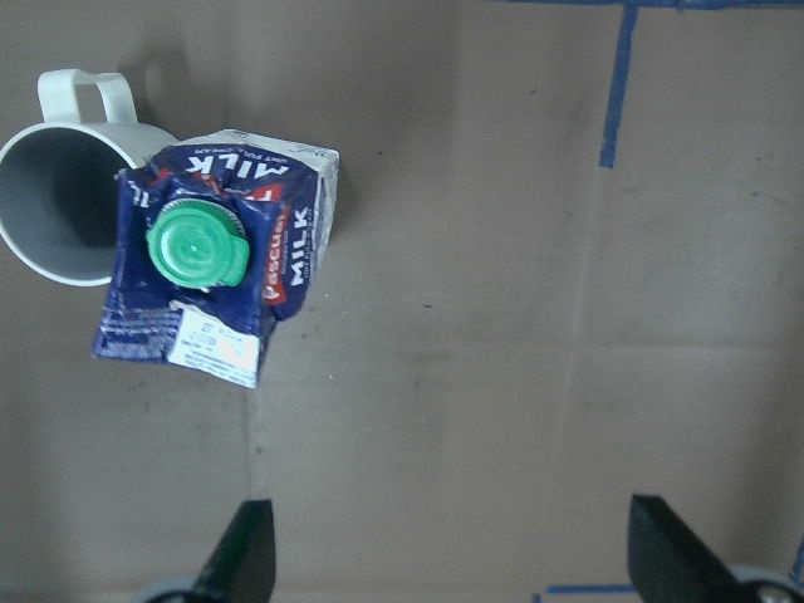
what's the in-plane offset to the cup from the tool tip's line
20.4 centimeters to the left; 11.6 centimeters up

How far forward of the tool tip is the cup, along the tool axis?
17.2 centimeters

